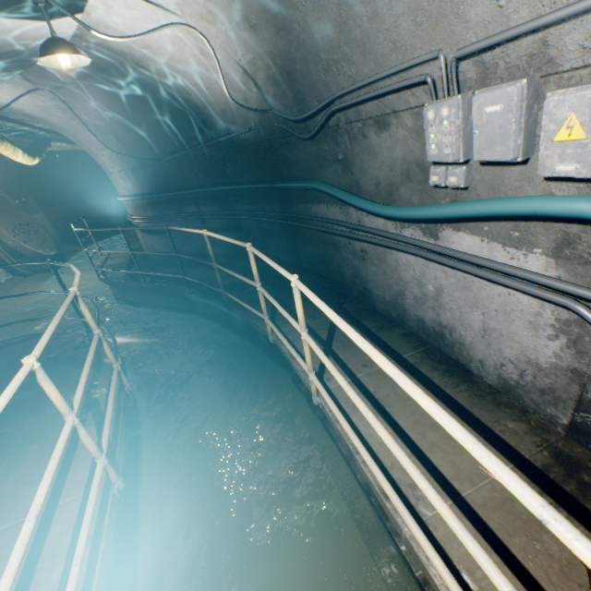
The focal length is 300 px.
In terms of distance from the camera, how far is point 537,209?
1.66 metres

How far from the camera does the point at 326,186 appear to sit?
371cm

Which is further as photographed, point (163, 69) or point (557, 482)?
point (163, 69)

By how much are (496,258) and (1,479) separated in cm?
446

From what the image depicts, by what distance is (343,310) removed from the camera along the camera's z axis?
4.11 meters

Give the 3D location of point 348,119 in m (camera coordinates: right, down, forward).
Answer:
(0.54, -1.80, 3.03)

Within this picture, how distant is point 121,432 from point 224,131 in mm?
4525

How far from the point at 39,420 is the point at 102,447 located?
1.44 m

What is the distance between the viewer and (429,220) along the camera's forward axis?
2475mm

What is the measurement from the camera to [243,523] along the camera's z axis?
2.86 m

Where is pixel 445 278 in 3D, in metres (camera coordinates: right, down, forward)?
(1.38, -0.16, 2.72)

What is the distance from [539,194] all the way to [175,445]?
173 inches

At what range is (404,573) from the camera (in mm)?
2248

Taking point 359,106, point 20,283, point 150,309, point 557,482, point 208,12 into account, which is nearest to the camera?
point 557,482

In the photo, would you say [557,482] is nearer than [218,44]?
Yes

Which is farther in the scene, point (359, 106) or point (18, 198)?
point (18, 198)

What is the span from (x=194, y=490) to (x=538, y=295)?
365 cm

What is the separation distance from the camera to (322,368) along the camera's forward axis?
10.3ft

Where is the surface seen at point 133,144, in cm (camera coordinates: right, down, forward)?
(-335, -312, 611)

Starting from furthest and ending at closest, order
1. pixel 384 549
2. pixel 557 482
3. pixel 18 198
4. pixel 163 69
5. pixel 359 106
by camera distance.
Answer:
pixel 18 198
pixel 163 69
pixel 359 106
pixel 384 549
pixel 557 482

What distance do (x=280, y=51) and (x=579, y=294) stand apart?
3.32 meters

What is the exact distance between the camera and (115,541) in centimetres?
254

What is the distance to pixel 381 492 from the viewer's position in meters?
1.98
